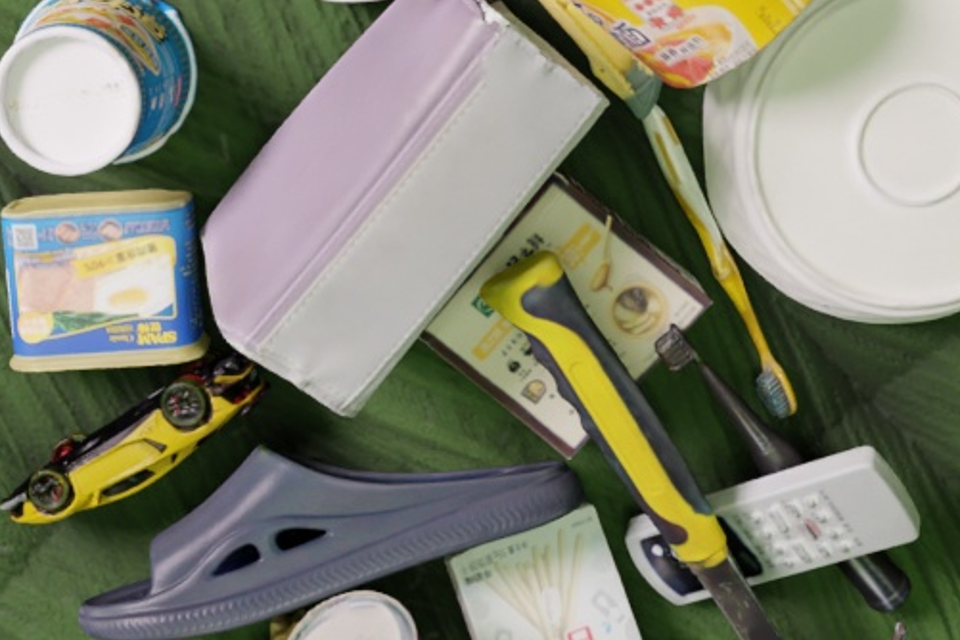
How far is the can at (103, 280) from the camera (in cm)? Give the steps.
Opposite edges: (4, 279), (199, 279)
Actual size: about 10.1 cm
Size in the image = 199 - 4 = 195 px
Focal length: about 1760 px
Depth = focal length * actual size / size in the image = 1760 * 10.1 / 195 = 91.2 cm
